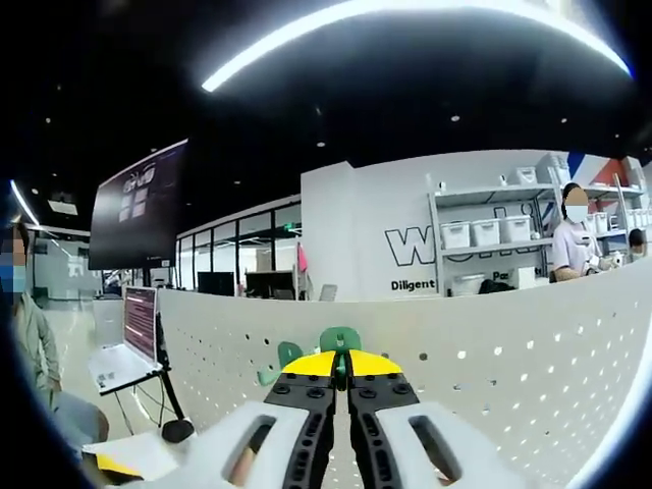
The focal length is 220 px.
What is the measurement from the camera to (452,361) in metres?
0.11

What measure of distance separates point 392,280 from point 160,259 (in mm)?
2442

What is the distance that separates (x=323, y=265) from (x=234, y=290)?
1.34 meters

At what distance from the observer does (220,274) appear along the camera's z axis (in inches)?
105.17

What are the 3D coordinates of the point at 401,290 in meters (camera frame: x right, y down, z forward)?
(0.770, 0.479, 2.499)

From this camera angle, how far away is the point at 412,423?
0.05 m

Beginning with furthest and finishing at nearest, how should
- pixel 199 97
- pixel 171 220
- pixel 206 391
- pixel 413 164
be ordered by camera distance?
pixel 413 164 → pixel 199 97 → pixel 171 220 → pixel 206 391

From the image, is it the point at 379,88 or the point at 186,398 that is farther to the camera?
the point at 379,88

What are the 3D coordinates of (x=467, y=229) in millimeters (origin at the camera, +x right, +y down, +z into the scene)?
(1190, -198, 1734)

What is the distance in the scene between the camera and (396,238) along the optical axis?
8.420ft

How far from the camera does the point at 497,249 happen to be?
1.61m

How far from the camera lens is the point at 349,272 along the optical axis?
8.571 ft

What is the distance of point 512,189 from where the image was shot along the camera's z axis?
63.41 inches

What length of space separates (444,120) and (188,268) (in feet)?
19.47

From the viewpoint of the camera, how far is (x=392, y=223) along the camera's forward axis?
259.7cm

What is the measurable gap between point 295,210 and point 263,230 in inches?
32.90

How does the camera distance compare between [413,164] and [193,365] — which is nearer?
[193,365]
